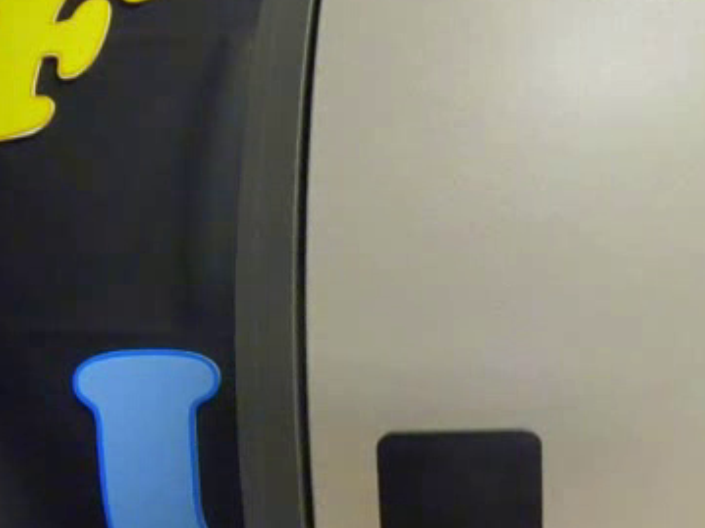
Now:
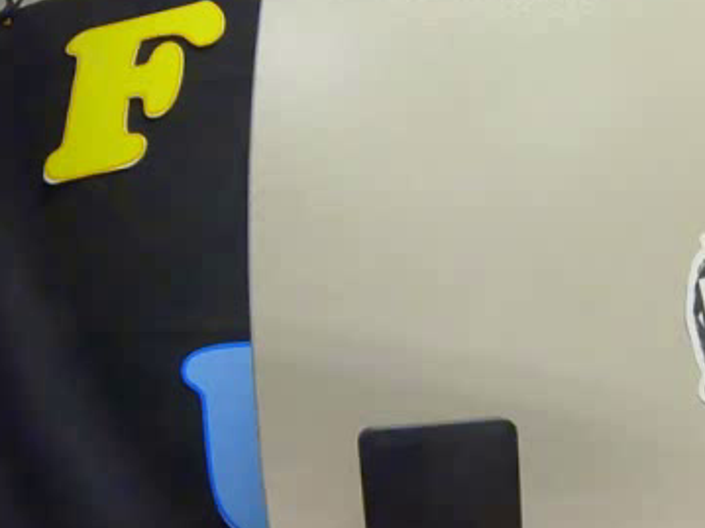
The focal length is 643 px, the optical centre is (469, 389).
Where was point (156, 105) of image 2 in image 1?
[71, 65]
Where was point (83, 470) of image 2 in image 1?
out of view
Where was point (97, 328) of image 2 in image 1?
out of view
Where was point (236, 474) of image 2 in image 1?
[139, 499]
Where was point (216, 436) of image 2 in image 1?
[112, 455]
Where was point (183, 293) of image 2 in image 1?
[84, 285]
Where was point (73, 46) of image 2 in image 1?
out of view
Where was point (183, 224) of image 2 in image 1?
[90, 204]
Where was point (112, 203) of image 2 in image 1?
[9, 175]
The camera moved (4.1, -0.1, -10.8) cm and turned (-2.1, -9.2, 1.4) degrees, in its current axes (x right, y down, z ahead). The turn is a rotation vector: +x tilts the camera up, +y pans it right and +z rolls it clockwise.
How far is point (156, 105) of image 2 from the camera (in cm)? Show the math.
Same point in image 1: (71, 65)
Lens distortion: too large to triangulate
Depth by eye ≈ 66.4 cm
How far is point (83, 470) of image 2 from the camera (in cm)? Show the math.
Same point in image 1: out of view, so can't triangulate
Depth by eye ≈ 70.3 cm
